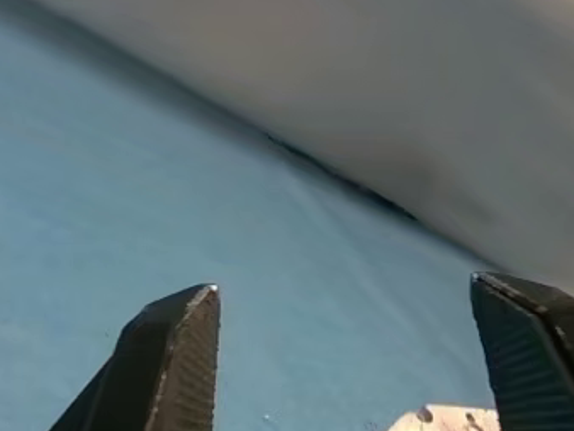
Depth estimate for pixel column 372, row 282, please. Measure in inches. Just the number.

18.0

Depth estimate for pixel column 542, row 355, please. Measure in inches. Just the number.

3.1

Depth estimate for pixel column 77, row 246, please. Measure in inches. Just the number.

10.6

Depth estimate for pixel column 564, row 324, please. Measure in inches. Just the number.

3.2

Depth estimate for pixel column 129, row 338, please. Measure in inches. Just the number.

3.3

